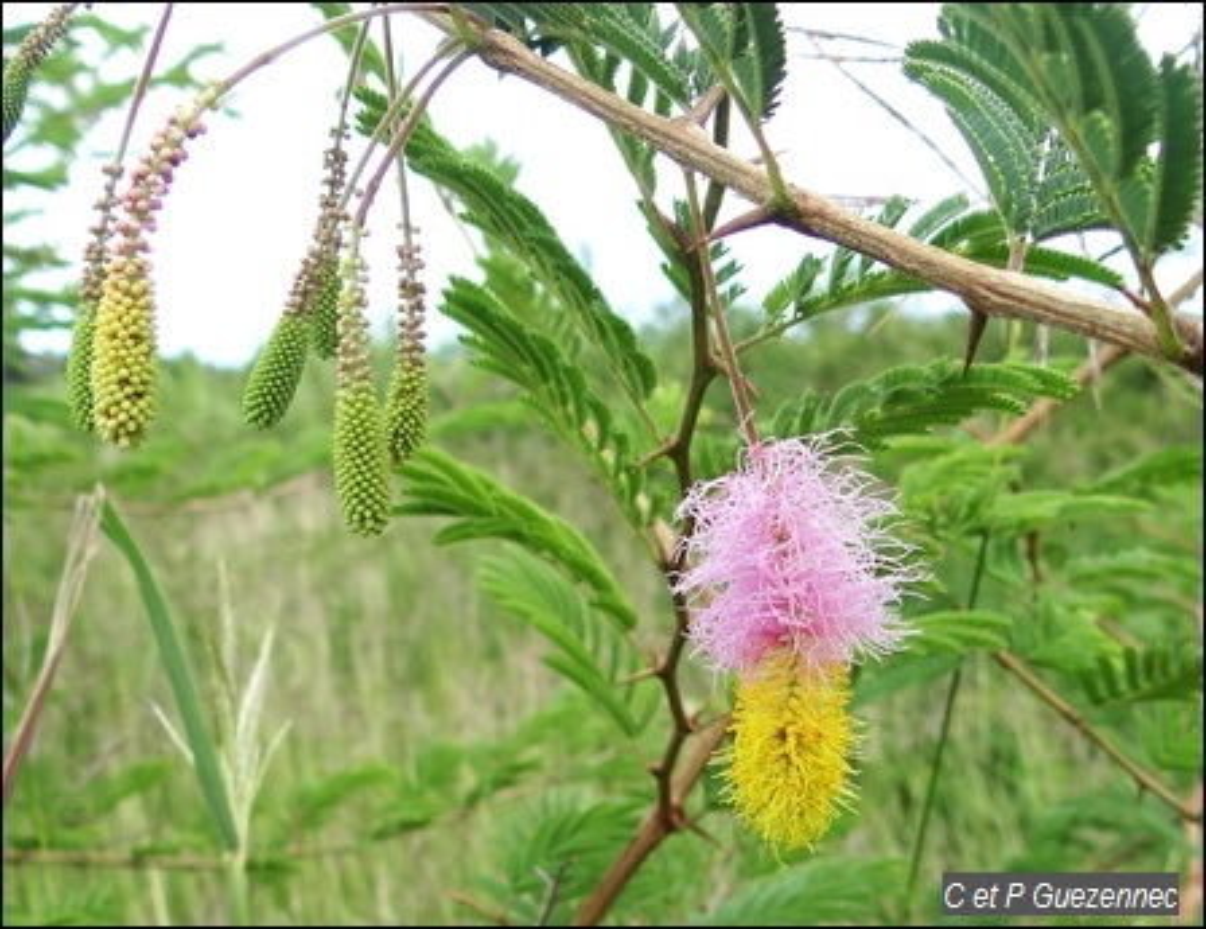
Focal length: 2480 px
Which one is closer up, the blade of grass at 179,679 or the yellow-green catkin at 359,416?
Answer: the yellow-green catkin
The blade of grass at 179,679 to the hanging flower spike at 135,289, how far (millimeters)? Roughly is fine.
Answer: My estimate is 193 mm.
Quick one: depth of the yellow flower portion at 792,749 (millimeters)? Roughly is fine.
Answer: The depth is 341 mm.
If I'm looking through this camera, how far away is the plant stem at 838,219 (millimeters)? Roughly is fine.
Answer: Roughly 327 mm.
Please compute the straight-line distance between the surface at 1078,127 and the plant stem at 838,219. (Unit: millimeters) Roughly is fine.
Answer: 39 mm or so.
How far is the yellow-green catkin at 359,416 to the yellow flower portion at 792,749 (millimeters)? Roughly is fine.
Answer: Roughly 79 mm in a straight line.
